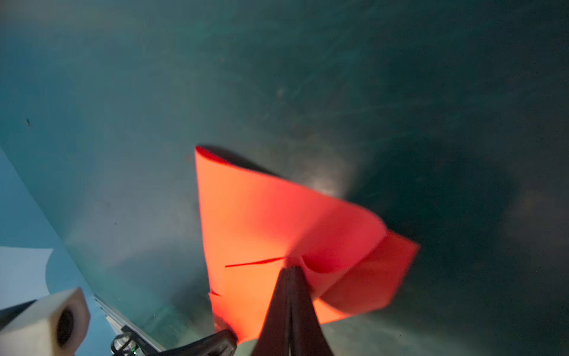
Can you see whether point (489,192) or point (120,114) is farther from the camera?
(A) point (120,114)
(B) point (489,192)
(A) point (120,114)
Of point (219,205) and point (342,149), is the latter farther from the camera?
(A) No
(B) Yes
(A) No
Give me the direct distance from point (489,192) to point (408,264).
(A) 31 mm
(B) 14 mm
(A) 31 mm
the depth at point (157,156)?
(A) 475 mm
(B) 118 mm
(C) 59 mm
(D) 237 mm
(B) 118 mm
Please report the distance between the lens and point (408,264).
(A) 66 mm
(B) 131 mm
(A) 66 mm
